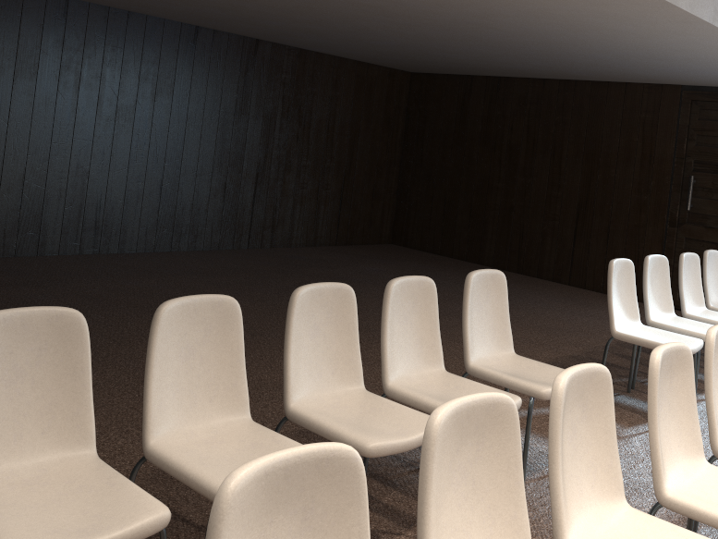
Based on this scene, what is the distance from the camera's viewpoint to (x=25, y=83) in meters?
7.28

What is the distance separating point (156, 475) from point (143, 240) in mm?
5347

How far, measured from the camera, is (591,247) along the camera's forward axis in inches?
377

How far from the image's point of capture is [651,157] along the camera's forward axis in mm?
9008

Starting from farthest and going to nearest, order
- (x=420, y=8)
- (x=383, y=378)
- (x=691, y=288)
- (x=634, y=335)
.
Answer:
(x=691, y=288) → (x=420, y=8) → (x=634, y=335) → (x=383, y=378)

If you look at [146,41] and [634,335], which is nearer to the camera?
[634,335]

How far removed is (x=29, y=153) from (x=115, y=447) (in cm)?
457

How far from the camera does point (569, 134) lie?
31.7ft

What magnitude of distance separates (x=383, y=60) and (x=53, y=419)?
817 centimetres

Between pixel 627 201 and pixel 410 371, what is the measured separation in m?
6.33

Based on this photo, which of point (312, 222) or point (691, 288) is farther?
point (312, 222)

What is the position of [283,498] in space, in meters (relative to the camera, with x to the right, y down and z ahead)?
(-0.14, 0.42, 1.62)

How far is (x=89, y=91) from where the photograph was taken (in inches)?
305

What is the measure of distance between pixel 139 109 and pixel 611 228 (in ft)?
17.8

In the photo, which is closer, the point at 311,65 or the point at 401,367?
the point at 401,367

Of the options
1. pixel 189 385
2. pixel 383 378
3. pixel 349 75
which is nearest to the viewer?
pixel 189 385

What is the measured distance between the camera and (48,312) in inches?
95.7

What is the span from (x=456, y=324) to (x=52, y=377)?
489 centimetres

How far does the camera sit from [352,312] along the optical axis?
3.41 m

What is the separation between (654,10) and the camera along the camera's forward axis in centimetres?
471

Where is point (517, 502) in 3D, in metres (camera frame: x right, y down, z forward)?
(0.41, 0.58, 2.20)

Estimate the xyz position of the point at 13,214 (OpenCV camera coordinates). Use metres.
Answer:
(-3.18, -0.50, 7.51)

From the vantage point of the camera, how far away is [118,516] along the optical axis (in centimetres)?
222
